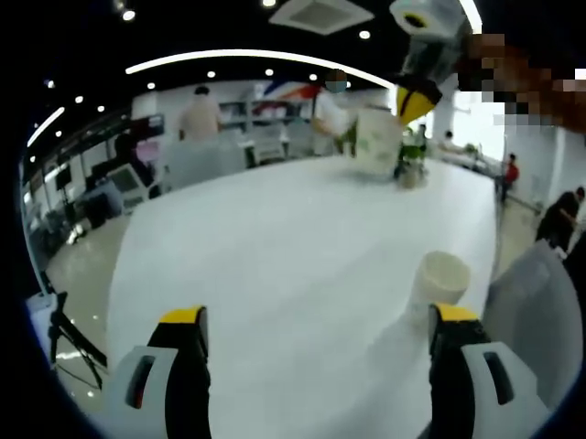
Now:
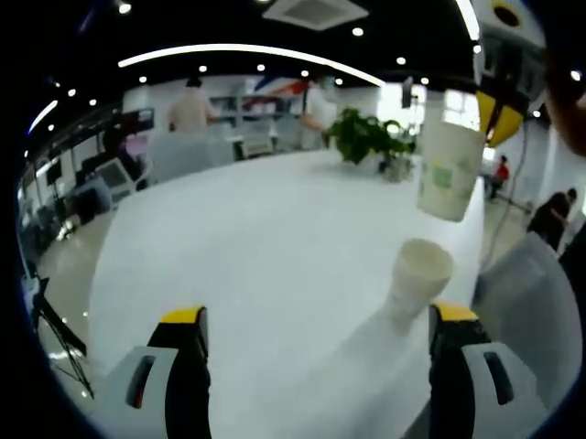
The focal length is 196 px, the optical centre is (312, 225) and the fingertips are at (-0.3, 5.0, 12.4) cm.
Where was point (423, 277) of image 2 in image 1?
[444, 288]
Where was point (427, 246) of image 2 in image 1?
[448, 259]
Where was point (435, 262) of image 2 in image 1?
[455, 274]
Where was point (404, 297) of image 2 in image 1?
[424, 306]
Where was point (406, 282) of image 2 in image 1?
[426, 291]
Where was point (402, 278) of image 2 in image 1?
[422, 288]
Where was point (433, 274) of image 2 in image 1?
[453, 286]
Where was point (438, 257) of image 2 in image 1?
[458, 269]
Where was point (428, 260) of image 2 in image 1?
[448, 272]
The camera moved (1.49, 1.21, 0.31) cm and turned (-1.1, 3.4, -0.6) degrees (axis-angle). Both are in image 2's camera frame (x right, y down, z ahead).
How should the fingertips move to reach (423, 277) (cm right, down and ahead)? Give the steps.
Same point in image 1: (444, 288)
Lens distortion: too large to triangulate
Depth ≈ 17.0 cm
Right of the camera ≈ 11.2 cm
Down from the camera ≈ 5.3 cm
Offset = (right, down, depth) - fingertips = (11.2, 5.3, 17.0) - (-0.3, 5.0, 12.4) = (11.5, 0.3, 4.6) cm
Would the fingertips close on that exact spot? no
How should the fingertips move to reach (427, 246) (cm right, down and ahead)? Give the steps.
Same point in image 1: (448, 259)
Lens distortion: too large to triangulate
Depth ≈ 20.7 cm
Right of the camera ≈ 13.9 cm
Down from the camera ≈ 2.6 cm
Offset = (right, down, depth) - fingertips = (13.9, 2.6, 20.7) - (-0.3, 5.0, 12.4) = (14.2, -2.4, 8.3) cm
Would the fingertips close on that exact spot? no
